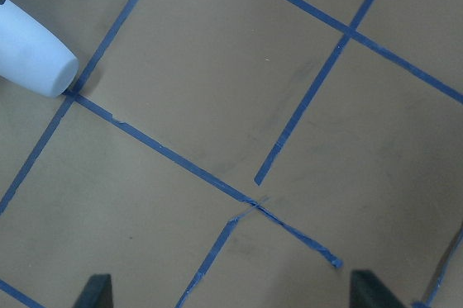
How far must the end effector travel sideways and vertically to aim directly at the cup at (1, 37), in millimetres? No need to be exact.
left by 219 mm / up by 141 mm
